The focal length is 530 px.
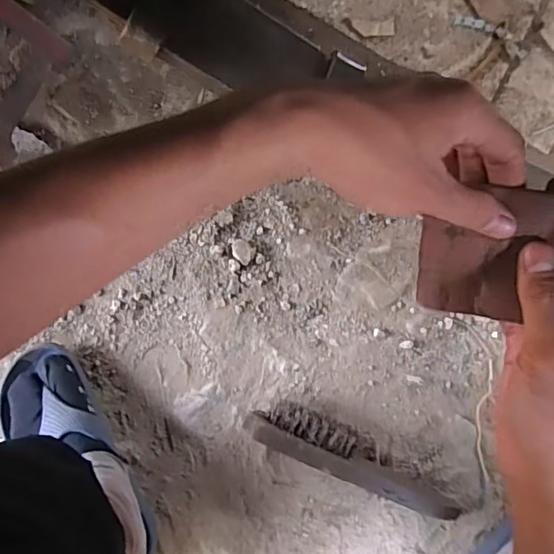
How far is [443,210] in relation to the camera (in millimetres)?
259

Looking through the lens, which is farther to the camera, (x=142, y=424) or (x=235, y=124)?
(x=142, y=424)

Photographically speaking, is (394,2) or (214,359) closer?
(214,359)

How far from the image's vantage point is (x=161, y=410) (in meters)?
0.591

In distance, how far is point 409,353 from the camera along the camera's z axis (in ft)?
2.091

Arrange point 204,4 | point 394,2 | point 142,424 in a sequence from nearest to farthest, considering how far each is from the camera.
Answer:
point 204,4 → point 142,424 → point 394,2

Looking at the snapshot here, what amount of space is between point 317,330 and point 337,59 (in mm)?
332

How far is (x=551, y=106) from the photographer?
2.384 ft

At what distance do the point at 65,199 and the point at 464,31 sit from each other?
701 mm

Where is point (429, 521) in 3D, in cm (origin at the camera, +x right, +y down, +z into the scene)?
(16.2, 26.7, 62.2)

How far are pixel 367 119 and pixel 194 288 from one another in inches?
16.58

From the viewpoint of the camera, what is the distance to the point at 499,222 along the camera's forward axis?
27.6cm

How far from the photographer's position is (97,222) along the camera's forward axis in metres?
0.170

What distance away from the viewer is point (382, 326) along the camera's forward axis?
2.087 feet

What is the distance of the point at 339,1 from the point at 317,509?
620 mm

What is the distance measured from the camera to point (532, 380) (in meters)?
0.279

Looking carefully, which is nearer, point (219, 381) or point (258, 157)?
point (258, 157)

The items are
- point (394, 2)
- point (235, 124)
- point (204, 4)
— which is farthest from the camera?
point (394, 2)

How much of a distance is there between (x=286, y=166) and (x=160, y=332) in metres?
0.433

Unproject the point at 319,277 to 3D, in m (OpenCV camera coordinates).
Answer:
(0.046, 0.000, 0.631)

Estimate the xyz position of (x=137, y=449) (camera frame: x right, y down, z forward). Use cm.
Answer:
(-15.8, 19.2, 58.2)

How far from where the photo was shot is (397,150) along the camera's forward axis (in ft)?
0.767

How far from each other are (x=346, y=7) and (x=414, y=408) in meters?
0.504
